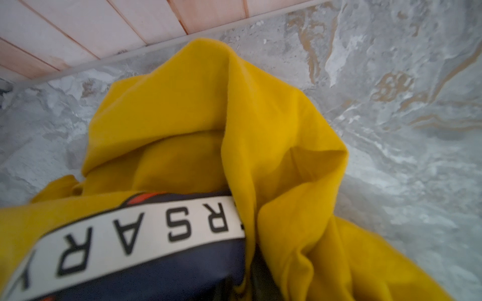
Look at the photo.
Question: Up-down offset from the TCP line to the mustard-yellow cloth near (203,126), per the wrist camera?
Answer: 6 cm up

Question: Gripper needs to go left or right to reach the mustard-yellow cloth?
Answer: Left

Question: Suppose you drive the end effector forward by 5.3 cm. Would you still come up short of the mustard-yellow cloth? (yes/no)
Answer: No

